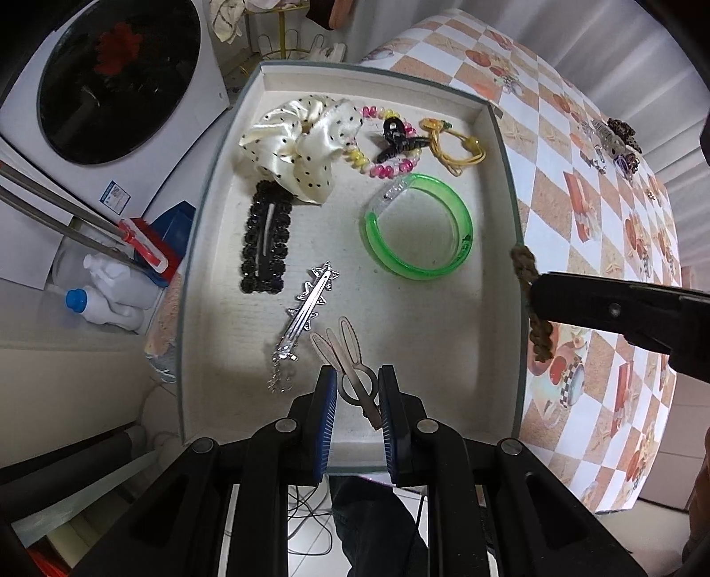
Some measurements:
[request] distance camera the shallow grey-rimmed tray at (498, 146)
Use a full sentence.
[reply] The distance between the lens and the shallow grey-rimmed tray at (498, 146) is 17.8 centimetres.
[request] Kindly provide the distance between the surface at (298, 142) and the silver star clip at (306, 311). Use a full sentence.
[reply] The silver star clip at (306, 311) lies at a distance from the surface at (298, 142) of about 9.9 centimetres.
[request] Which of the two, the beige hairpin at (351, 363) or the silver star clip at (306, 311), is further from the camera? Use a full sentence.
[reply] Of the beige hairpin at (351, 363) and the silver star clip at (306, 311), the camera is farther from the silver star clip.
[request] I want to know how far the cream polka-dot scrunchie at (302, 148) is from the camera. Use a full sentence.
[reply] The cream polka-dot scrunchie at (302, 148) is at a depth of 13.1 centimetres.
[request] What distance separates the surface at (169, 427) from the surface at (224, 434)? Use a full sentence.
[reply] Measured point to point, the surface at (169, 427) and the surface at (224, 434) are 73.6 centimetres apart.
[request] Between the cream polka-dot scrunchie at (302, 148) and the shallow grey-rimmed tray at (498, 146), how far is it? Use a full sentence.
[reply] The distance separating the shallow grey-rimmed tray at (498, 146) and the cream polka-dot scrunchie at (302, 148) is roughly 16.0 centimetres.
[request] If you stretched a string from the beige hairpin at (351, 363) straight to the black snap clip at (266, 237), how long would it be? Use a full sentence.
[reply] The Euclidean distance from the beige hairpin at (351, 363) to the black snap clip at (266, 237) measures 9.3 centimetres.
